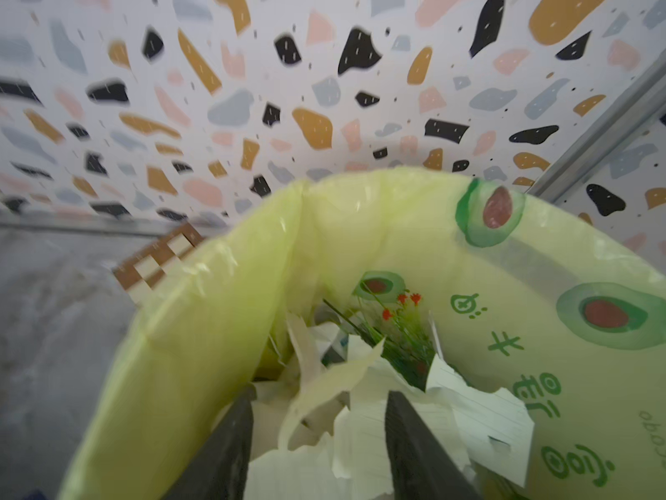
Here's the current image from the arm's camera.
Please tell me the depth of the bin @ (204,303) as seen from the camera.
The depth is 11.4 cm.
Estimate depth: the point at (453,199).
Close to 16.2 cm.
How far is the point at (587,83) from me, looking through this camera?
Somewhere near 29.8 cm.
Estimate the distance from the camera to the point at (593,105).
31.7 cm from the camera.
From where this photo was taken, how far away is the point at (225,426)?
Roughly 7.6 cm from the viewpoint.
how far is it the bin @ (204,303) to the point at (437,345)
~17.3 cm
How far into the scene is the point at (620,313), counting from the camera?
15.2 cm, roughly.
